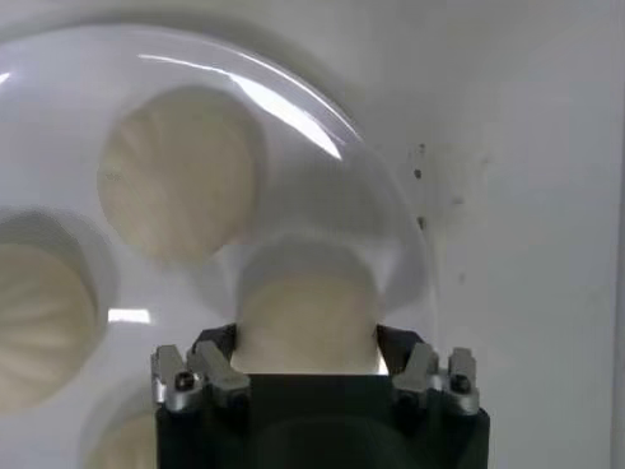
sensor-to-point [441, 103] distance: 26.4 cm.
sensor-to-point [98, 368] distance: 21.9 cm.
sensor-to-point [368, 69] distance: 25.3 cm.
